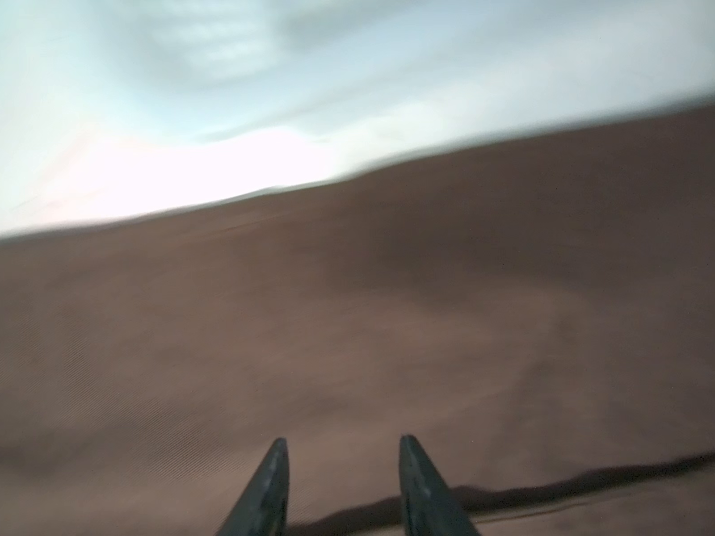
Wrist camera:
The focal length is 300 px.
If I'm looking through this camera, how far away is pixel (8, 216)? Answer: 20.0 centimetres
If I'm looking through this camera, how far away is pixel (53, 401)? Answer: 19.4 centimetres
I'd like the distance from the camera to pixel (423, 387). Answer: 17.6 centimetres
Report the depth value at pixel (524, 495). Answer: 17.0 centimetres
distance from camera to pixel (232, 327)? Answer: 18.5 centimetres
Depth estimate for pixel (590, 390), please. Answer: 16.9 centimetres
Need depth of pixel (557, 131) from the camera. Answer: 17.3 centimetres
